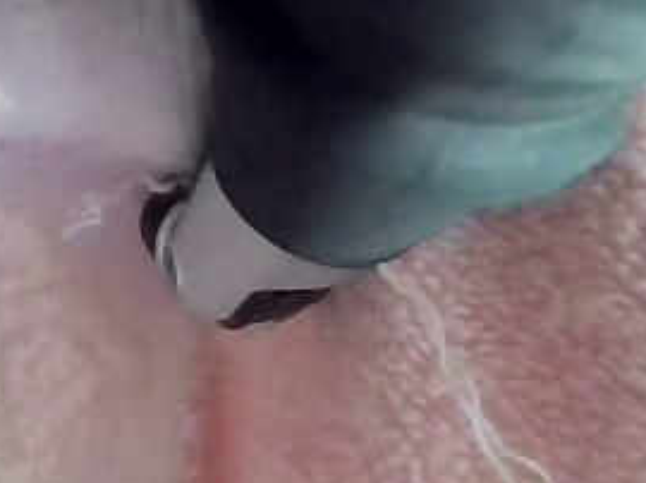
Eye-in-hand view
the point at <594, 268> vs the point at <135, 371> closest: The point at <594, 268>.
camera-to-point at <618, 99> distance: 70 mm.
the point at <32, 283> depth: 126 mm.
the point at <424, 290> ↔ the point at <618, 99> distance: 33 mm.
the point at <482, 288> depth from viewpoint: 90 mm.
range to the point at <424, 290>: 92 mm.
